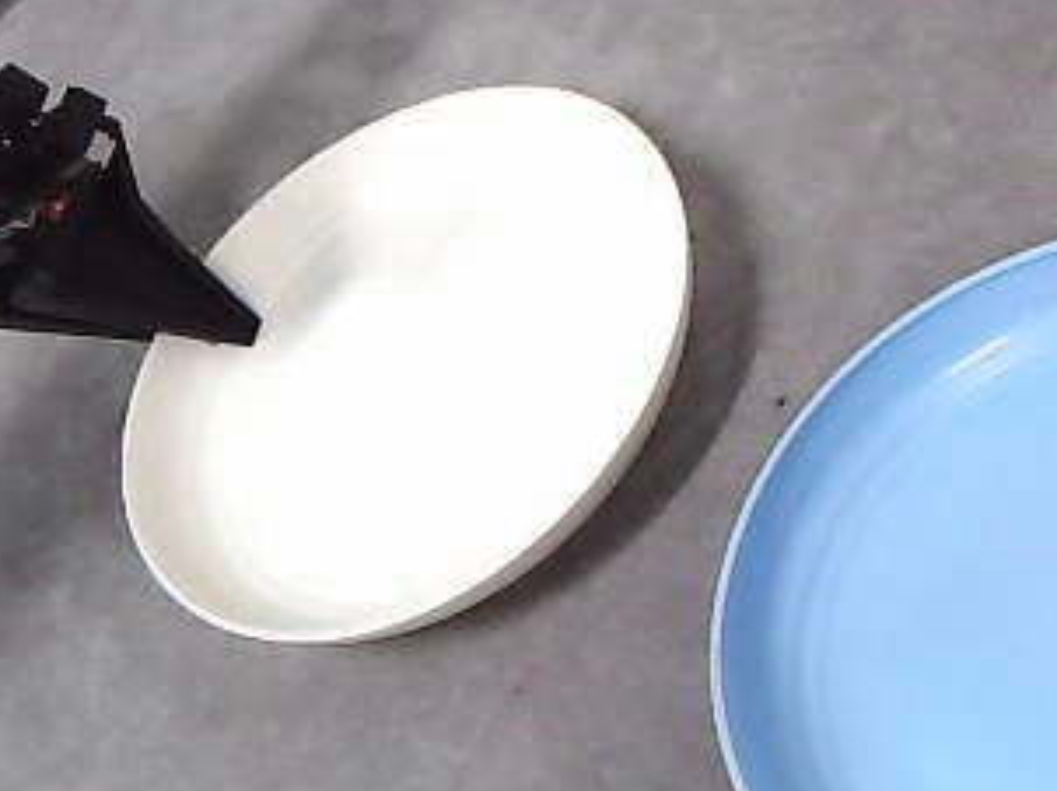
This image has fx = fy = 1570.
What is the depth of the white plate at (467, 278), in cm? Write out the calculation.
Real span ≈ 19.4 cm
Edges: (181, 601), (643, 138)
Apparent span = sqrt((643 - 181)^2 + (601 - 138)^2) = 654 px
Depth = focal length * real span / apparent span = 1570 * 19.4 / 654 = 46.6 cm
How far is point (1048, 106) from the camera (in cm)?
45.1
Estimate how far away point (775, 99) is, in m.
0.497
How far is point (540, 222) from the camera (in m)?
0.501
